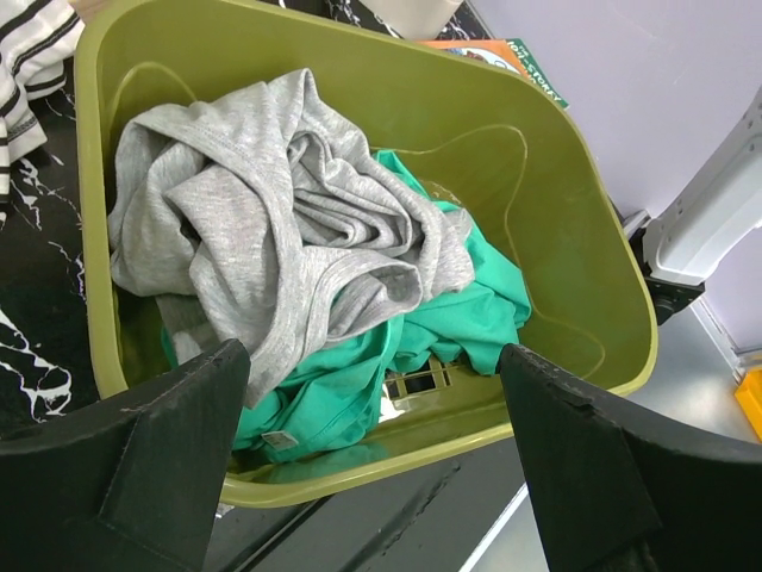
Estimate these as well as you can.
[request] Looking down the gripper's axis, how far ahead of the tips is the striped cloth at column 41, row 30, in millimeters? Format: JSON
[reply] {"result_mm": 263}
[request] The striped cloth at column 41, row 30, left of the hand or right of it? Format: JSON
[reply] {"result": "left"}
